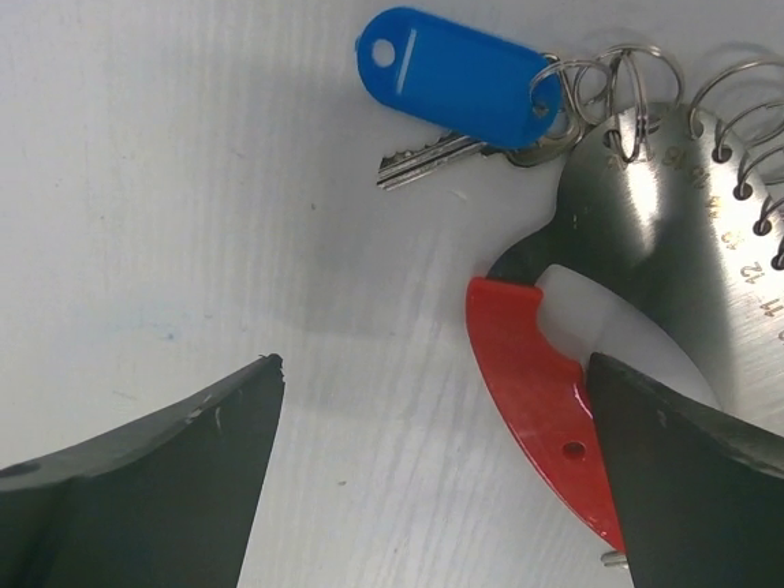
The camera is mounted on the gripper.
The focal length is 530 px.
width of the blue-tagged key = 2.2cm
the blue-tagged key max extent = 5.0cm
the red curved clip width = 2.4cm
